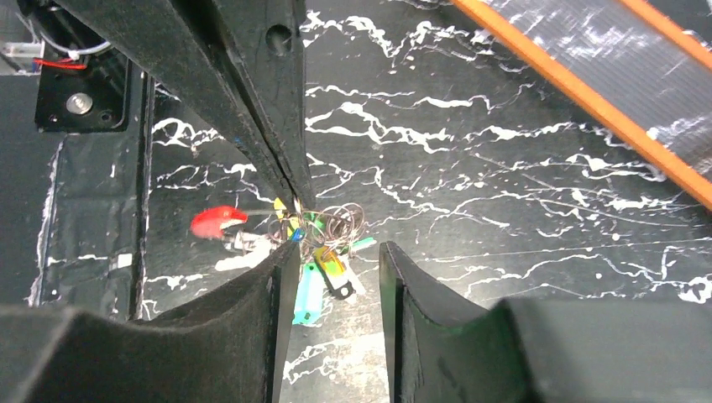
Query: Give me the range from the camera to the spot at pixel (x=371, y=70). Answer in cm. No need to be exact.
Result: It's 38 centimeters away.
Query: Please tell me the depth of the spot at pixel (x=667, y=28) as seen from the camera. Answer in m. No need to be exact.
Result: I'd say 0.43 meters.
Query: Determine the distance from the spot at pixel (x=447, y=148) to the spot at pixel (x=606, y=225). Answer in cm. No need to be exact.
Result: Around 18 centimeters, point to point.
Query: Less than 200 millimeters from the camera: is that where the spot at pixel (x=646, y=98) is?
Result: no
